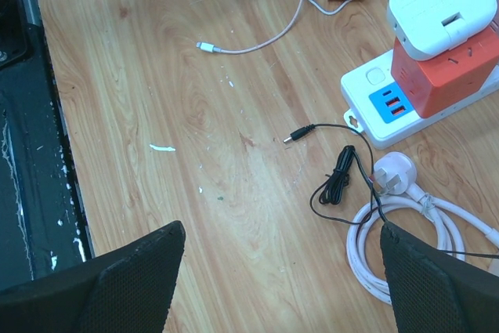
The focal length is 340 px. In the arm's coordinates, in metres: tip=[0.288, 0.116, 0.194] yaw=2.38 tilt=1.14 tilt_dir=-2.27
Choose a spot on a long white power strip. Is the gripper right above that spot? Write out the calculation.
Long white power strip: pixel (367, 78)
Spot straight below the gripper: (315, 255)
Offset right in the picture: about 0.055 m
Offset up in the picture: about 0.163 m
Picture right, in the arm's axes = (cos(yaw), sin(yaw)) = (cos(2.38), sin(2.38)) = (-0.724, 0.690)
Picture up, in the arm's axes = (-sin(yaw), cos(yaw)) = (-0.690, -0.724)
Move = offset right * picture right + offset up * picture up = 0.055 * (-0.724, 0.690) + 0.163 * (-0.690, -0.724) = (-0.152, -0.080) m
Goal = tip + move = (0.288, 0.116) + (-0.152, -0.080) = (0.136, 0.036) m
Distance to move = sqrt((-0.152)^2 + (-0.080)^2) = 0.172 m
Lined up (within 0.02 m)? 0.172 >= 0.02, so no
